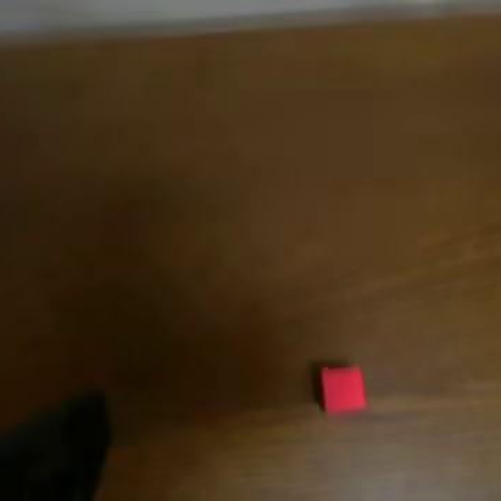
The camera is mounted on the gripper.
Q: If you were aiming the camera, would you swing it left or right to put the red cube at pixel (343, 377) dead centre?
A: left B: right
A: B
Q: Which way should I slide the picture under the crop box to centre the red cube at pixel (343, 377), left or right?
A: right B: left
A: B
